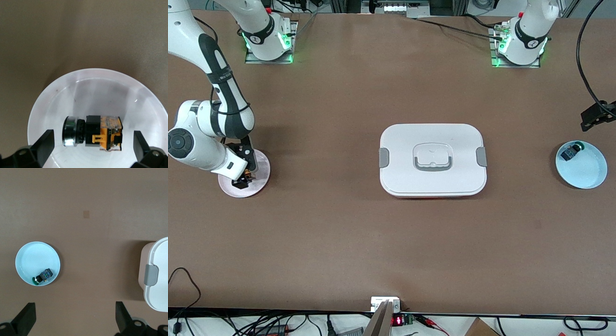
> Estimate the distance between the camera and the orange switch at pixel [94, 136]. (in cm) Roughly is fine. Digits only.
15
